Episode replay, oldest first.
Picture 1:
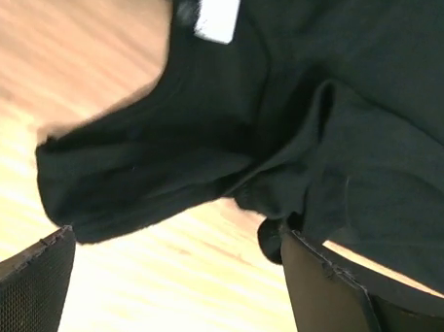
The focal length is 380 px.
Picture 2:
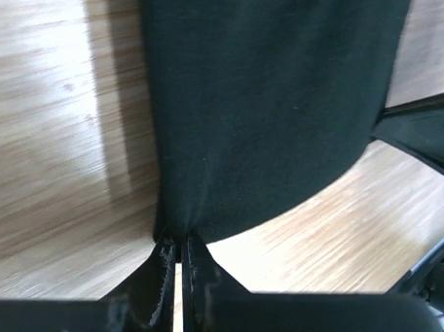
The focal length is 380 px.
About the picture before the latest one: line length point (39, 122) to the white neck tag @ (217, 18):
11 cm
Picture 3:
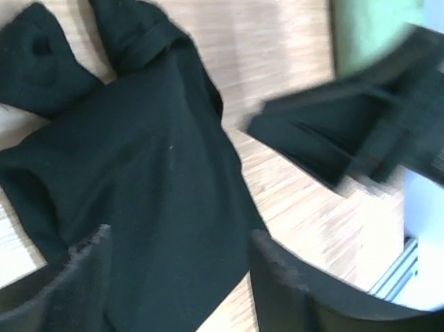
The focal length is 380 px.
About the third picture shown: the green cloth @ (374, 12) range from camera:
45 cm
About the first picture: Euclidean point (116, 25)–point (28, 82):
5 cm
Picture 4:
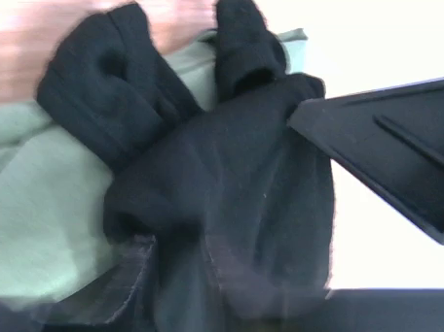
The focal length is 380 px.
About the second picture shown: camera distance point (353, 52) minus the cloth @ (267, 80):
3 cm
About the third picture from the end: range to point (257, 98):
16 cm
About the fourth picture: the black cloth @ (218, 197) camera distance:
16 cm
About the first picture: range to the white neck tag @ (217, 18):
20 cm
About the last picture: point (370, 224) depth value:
43 cm
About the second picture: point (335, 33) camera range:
18 cm
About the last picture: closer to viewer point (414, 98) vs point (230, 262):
point (230, 262)
